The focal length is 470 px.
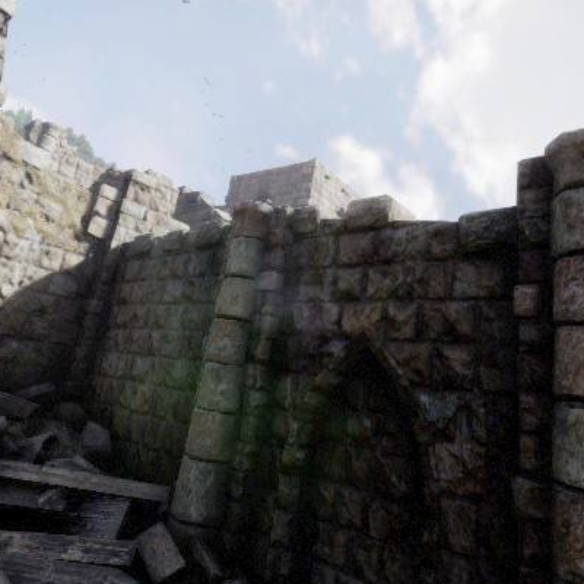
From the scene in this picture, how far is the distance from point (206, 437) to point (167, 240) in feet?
14.3

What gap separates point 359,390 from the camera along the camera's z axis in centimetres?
599

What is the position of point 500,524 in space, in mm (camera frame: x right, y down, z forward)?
(1867, 2032, 4375)

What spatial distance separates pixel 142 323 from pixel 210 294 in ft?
6.46

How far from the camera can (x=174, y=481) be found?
296 inches

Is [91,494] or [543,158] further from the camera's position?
[91,494]

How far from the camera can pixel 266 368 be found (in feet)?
21.7

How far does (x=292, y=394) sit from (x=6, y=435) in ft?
14.9

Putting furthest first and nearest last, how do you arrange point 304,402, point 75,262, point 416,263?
point 75,262
point 304,402
point 416,263

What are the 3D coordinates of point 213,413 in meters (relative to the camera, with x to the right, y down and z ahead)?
(-1.01, 1.56, 6.53)

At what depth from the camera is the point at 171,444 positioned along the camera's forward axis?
25.5 feet

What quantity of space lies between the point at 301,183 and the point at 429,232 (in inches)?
727

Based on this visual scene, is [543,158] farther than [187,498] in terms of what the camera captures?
No

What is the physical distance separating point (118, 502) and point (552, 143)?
266 inches

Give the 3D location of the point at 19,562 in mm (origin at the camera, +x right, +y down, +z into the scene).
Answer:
(-2771, 2720, 5411)

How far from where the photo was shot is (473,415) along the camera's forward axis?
4.71m

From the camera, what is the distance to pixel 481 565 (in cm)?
442

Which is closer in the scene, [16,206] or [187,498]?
[187,498]

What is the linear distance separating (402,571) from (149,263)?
6958mm

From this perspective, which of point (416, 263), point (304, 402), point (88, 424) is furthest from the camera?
point (88, 424)

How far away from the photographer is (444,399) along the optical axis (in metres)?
4.95

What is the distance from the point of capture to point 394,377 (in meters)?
5.45

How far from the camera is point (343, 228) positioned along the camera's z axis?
6.43 meters
